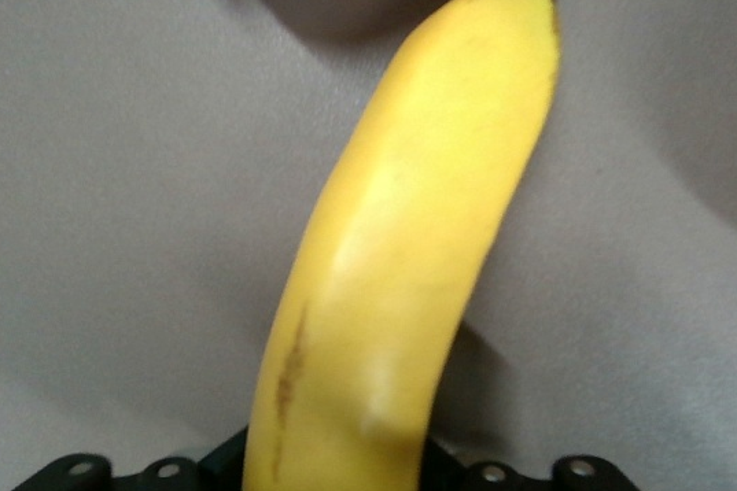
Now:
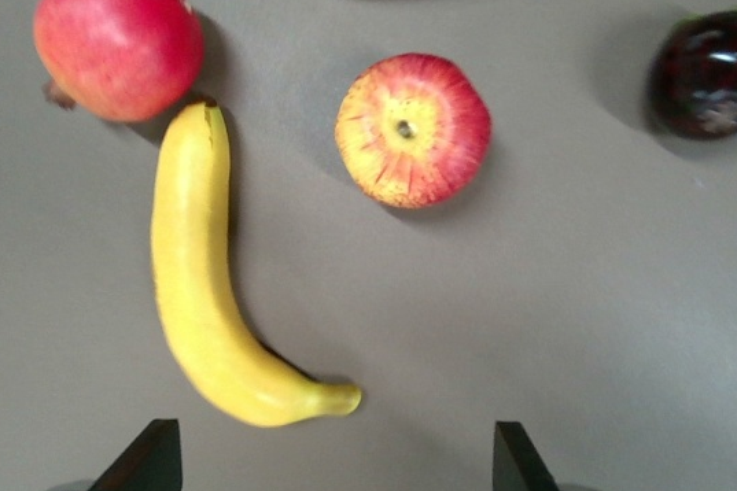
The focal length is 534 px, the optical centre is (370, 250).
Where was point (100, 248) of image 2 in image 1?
[150, 252]
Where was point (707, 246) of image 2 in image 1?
out of view
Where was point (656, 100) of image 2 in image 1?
out of view
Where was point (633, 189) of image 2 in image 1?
out of view
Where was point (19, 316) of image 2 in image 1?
out of view
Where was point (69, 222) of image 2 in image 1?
[93, 184]
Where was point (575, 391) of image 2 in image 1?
out of view
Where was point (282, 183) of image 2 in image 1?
[585, 196]
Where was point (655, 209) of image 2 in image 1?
out of view
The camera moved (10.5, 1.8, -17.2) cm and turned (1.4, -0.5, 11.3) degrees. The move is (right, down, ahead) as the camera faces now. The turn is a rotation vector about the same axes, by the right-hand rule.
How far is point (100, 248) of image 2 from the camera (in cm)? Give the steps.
Match in image 1: (150, 252)
Lens distortion: small
Corrected for the turn = (150, 252) rotated by (-1.4, 0.5, -11.3) degrees = (161, 307)
Parallax in x = 161 - 100 = 61 px
Pixels from centre = 161 - 370 = -209 px
Depth = (focal length * move right - pixels from centre * move ahead) / parallax = (534 * 10.5 - (-209) * (-17.2)) / 61 = (5607 - 3594.8) / 61 = 2012.2 / 61 = 33.0 cm
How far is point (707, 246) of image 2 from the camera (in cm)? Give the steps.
Match in image 1: out of view, so can't triangulate
Depth by eye ~ 28.8 cm
